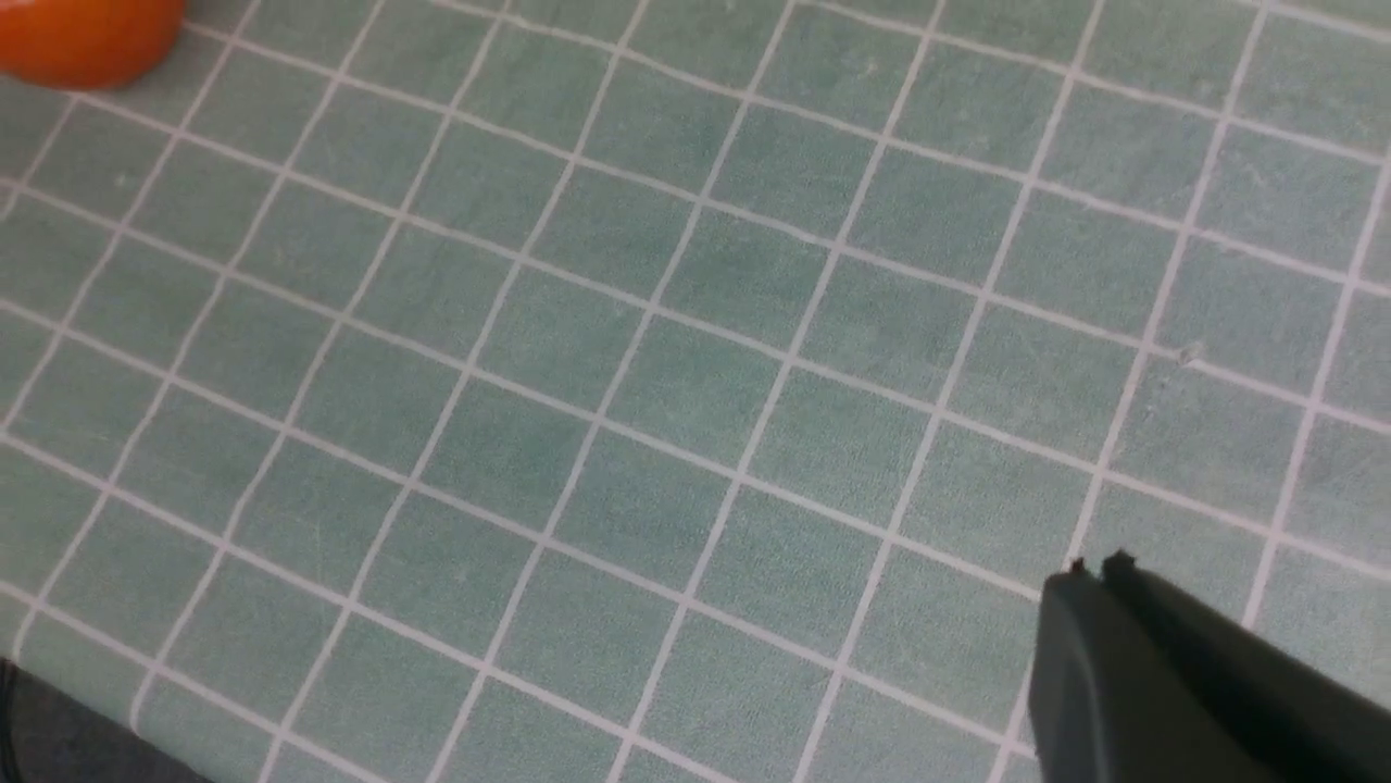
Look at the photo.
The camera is 29.0 cm above the work surface.
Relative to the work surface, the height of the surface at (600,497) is 0.0 cm.
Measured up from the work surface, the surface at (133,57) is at 2.0 cm.
